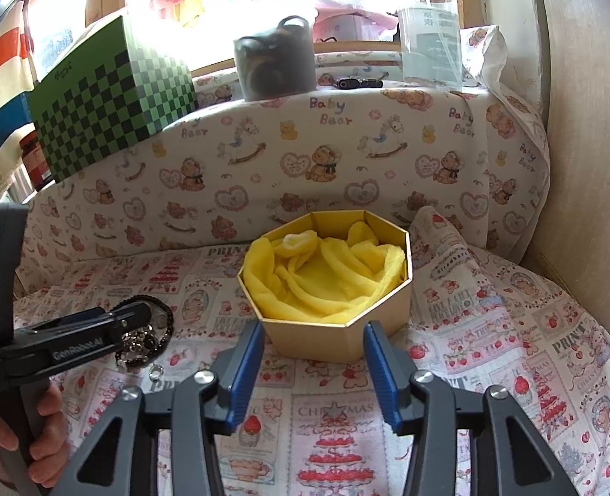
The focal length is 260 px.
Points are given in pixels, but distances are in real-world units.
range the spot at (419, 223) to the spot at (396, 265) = 10.2 cm
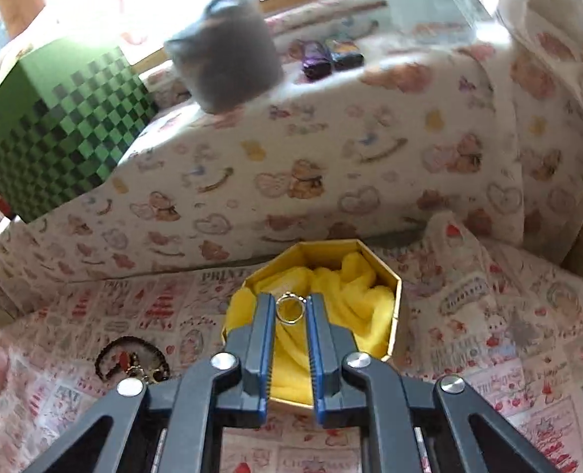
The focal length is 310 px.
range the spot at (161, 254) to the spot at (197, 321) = 9.9 cm
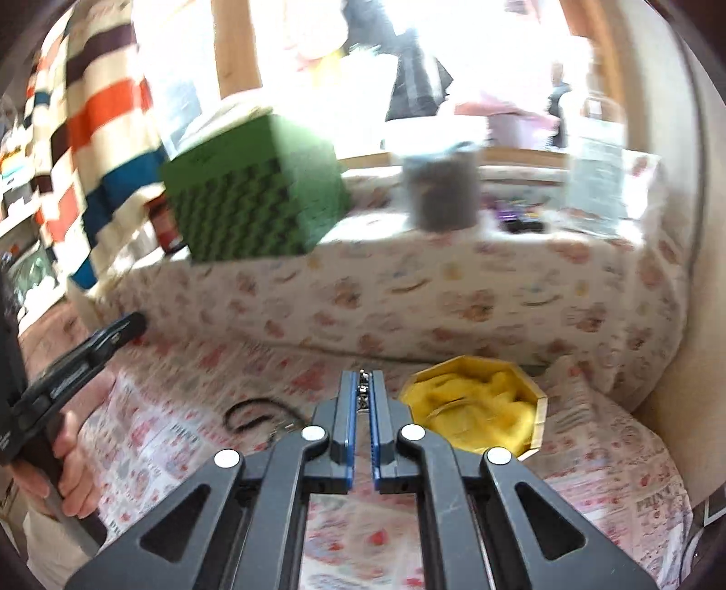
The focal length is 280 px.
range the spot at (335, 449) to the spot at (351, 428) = 0.9 cm
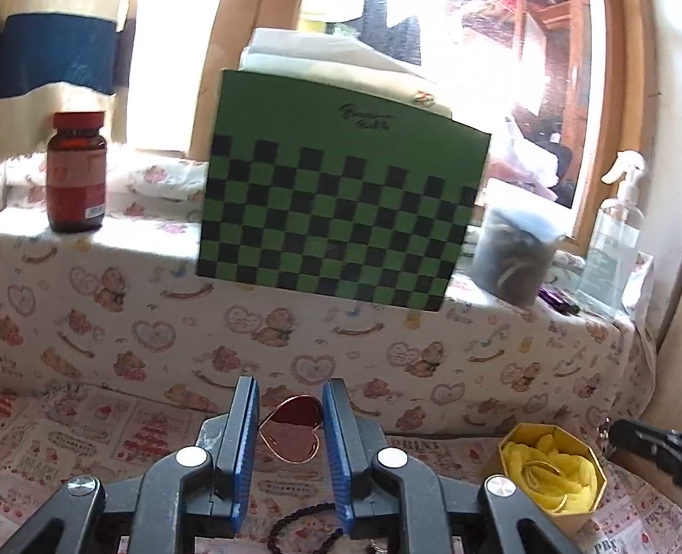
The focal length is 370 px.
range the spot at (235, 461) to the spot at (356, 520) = 3.1 cm
